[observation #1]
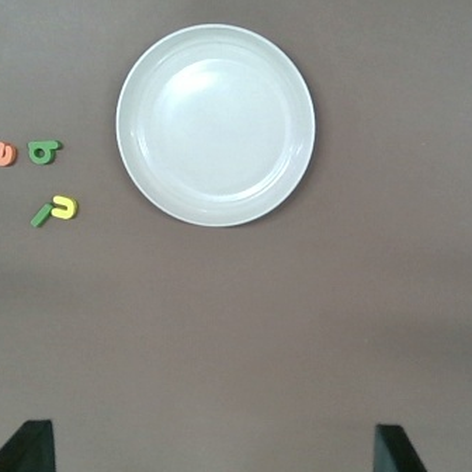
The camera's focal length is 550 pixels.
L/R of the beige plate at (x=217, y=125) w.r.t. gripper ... left
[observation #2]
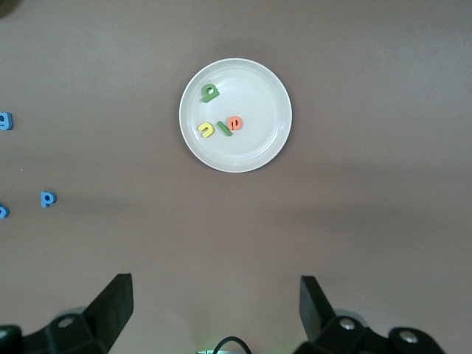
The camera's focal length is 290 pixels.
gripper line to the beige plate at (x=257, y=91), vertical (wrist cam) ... up: 17.3 cm
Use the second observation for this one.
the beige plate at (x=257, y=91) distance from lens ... 51.0 cm
